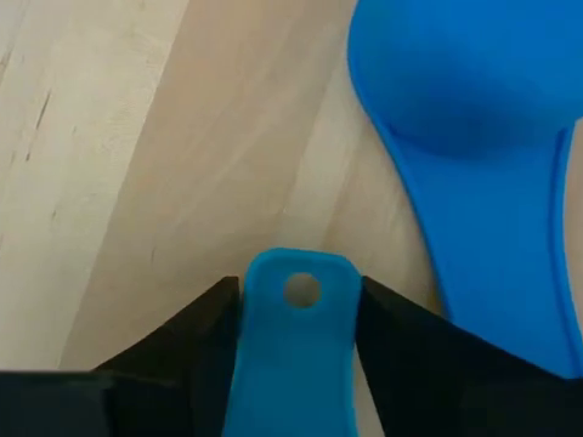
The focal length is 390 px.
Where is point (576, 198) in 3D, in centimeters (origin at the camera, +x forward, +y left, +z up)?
(11.1, -7.6, 0.5)

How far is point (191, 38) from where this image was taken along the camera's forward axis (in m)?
0.109

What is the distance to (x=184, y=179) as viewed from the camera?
4.22 inches

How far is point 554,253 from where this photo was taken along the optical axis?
107mm

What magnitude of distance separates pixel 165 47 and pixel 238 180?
43 mm

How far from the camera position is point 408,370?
7.5 cm

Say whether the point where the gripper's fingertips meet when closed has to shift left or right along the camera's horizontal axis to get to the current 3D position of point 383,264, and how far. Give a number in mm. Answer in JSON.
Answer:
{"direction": "right", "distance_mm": 24}

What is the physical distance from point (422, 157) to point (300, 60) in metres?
0.043

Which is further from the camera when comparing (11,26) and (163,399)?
(11,26)

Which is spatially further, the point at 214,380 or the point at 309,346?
the point at 309,346

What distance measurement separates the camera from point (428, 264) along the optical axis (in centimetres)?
10.9

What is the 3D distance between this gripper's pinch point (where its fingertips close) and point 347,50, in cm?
6.8

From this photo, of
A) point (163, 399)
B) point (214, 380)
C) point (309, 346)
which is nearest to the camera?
point (163, 399)

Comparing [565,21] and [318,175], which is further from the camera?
[318,175]

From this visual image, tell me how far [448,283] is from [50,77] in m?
0.124

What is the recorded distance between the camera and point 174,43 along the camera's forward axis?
0.357 feet

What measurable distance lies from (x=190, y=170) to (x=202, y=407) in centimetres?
6.4

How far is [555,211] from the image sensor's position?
0.107m

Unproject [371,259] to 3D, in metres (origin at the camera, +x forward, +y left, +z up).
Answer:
(0.108, -0.021, -0.011)

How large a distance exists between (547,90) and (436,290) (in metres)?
0.053

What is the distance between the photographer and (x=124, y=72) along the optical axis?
0.354ft

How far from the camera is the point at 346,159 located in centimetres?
10.9

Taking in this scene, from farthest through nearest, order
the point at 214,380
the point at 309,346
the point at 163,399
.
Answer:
1. the point at 309,346
2. the point at 214,380
3. the point at 163,399

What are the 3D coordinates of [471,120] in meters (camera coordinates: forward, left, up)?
(0.096, -0.042, 0.023)

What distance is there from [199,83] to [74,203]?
49mm

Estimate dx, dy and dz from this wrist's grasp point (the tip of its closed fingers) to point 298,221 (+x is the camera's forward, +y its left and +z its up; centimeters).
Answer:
(-0.2, -0.1, 1.9)

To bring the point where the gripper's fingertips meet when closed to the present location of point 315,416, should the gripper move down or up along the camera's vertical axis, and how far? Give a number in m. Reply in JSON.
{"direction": "down", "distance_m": 0.033}
